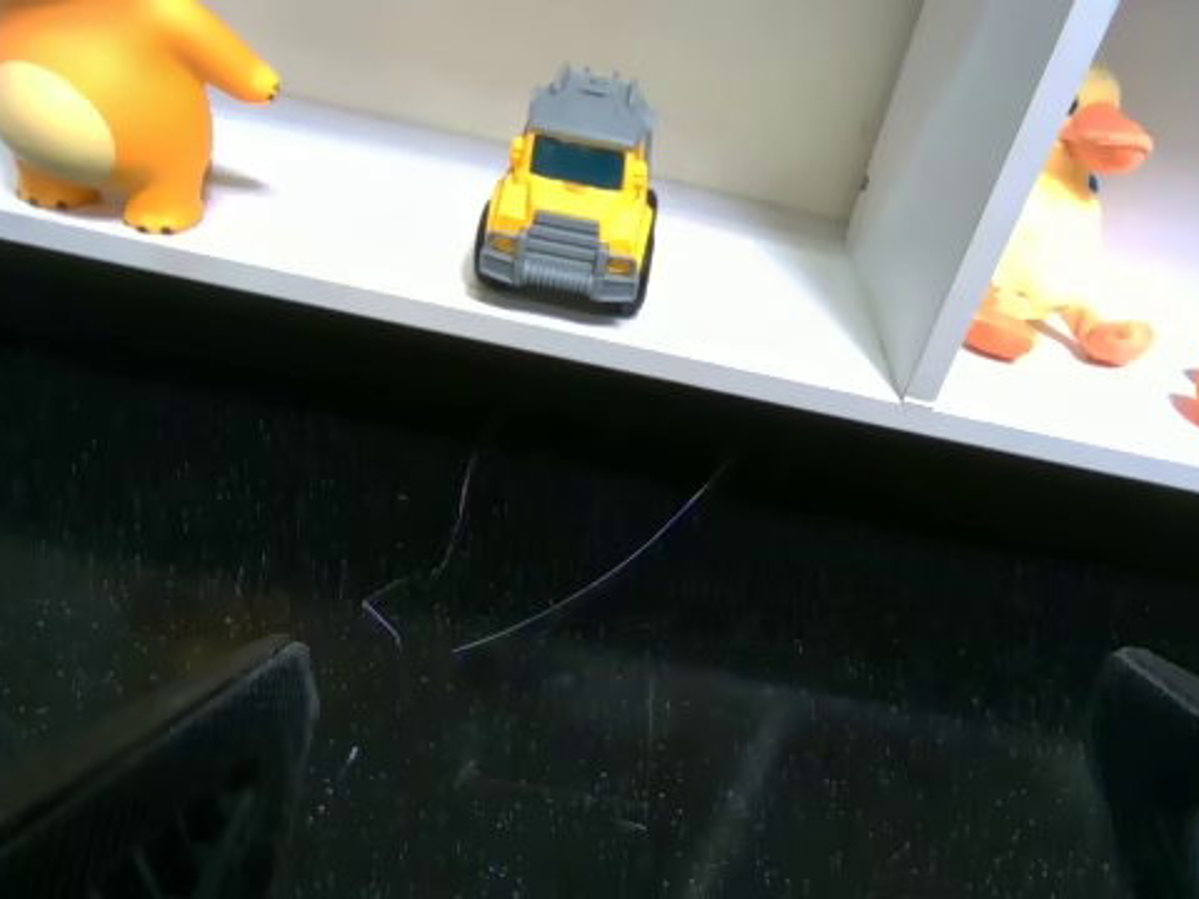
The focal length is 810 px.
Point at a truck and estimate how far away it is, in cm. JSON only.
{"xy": [573, 196], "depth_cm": 27.5}
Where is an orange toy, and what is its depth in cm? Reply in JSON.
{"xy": [108, 88], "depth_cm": 25.3}
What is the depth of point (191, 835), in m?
0.080
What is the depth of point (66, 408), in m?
0.340
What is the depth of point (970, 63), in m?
0.300
